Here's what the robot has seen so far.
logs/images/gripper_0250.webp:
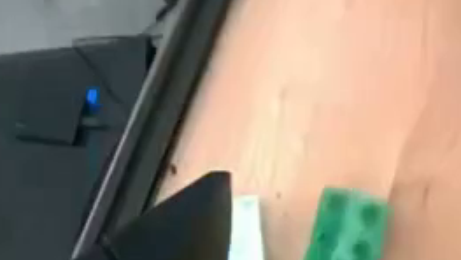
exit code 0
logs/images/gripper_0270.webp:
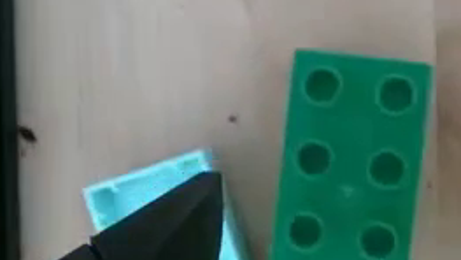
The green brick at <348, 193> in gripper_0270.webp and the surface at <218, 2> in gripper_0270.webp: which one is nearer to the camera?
When the green brick at <348, 193> in gripper_0270.webp and the surface at <218, 2> in gripper_0270.webp are compared by distance to the camera, the closer is the green brick at <348, 193> in gripper_0270.webp.
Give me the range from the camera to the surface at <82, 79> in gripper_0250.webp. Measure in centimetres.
The surface at <82, 79> in gripper_0250.webp has a depth from the camera of 72.9cm.
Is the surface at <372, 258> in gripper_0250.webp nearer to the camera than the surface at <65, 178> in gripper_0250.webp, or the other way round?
Of the two, the surface at <65, 178> in gripper_0250.webp and the surface at <372, 258> in gripper_0250.webp, the one nearest the camera is the surface at <372, 258> in gripper_0250.webp.
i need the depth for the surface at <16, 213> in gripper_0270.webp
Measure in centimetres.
The surface at <16, 213> in gripper_0270.webp appears at a camera distance of 16.0cm.
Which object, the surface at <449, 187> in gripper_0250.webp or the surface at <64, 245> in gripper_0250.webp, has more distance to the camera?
Measured from the camera, the farther of the surface at <449, 187> in gripper_0250.webp and the surface at <64, 245> in gripper_0250.webp is the surface at <64, 245> in gripper_0250.webp.
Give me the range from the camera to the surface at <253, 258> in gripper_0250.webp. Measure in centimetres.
The surface at <253, 258> in gripper_0250.webp is at a depth of 26.8cm.
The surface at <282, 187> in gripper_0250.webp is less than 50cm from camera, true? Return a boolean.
true
